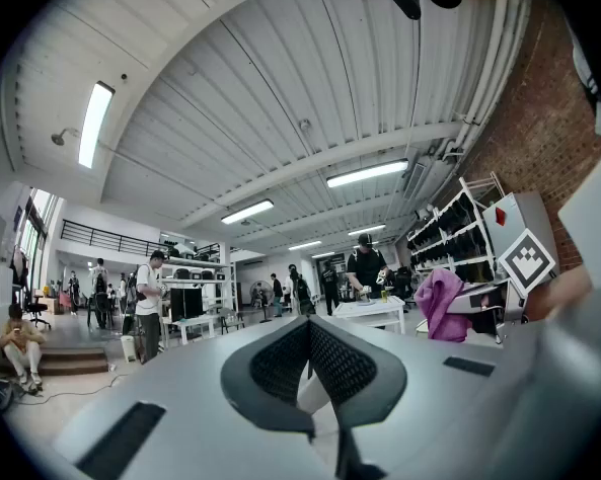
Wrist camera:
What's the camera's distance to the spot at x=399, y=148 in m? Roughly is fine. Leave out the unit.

2.0

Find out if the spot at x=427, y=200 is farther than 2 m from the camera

yes

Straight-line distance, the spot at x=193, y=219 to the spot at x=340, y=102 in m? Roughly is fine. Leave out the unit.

3.5

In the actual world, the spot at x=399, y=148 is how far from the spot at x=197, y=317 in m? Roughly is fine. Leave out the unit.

4.5

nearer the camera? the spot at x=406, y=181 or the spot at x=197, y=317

spot at x=197, y=317

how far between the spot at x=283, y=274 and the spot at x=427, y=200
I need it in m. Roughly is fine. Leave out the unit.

5.2

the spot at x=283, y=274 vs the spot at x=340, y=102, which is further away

spot at x=283, y=274

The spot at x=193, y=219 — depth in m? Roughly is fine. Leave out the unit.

3.1

